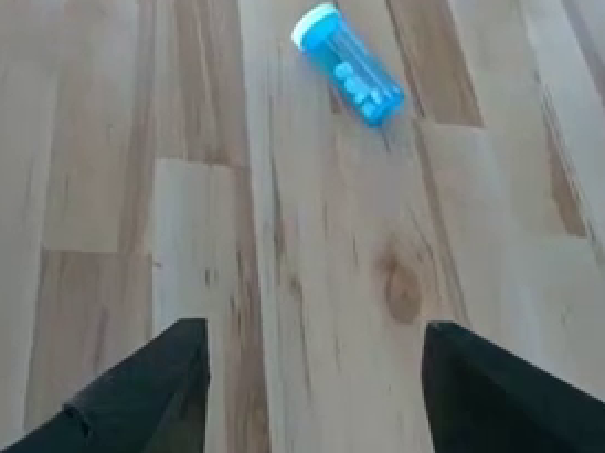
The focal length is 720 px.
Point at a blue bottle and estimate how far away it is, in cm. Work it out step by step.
Location: (325, 36)
Edges: (306, 16), (392, 112)
Apparent size = √((392 − 306)² + (112 − 16)²) = 129 px
Actual size ≈ 6.4 cm
Depth = focal length × actual size / apparent size = 720 × 6.4 / 129 = 35.7 cm
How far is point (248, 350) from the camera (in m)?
0.285
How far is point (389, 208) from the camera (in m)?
0.339
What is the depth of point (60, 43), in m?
0.336
